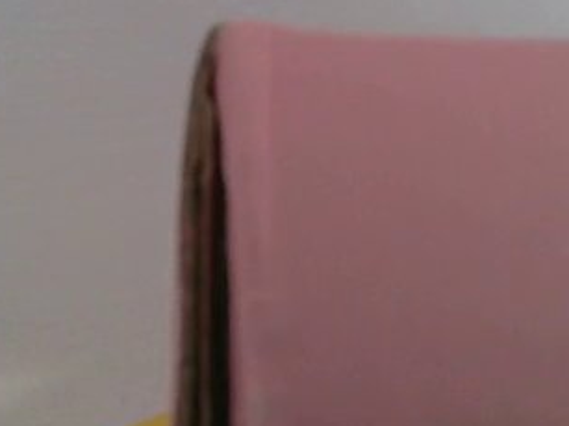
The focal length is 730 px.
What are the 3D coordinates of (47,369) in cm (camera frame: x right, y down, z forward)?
(-6.0, 4.0, 18.3)

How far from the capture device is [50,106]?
20.4 centimetres

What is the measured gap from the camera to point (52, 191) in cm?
19.7

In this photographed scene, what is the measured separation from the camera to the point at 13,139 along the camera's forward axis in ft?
0.640

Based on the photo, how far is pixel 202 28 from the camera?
0.241 meters

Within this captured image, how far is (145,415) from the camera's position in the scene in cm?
19.3

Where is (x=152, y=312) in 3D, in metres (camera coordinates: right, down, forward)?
(-0.037, 0.027, 0.203)

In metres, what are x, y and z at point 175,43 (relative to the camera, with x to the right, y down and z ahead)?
(-0.036, -0.055, 0.233)

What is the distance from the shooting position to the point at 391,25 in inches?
11.43

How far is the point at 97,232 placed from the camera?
0.658ft

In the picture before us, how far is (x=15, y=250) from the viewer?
0.614ft

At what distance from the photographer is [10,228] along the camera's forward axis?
188 millimetres
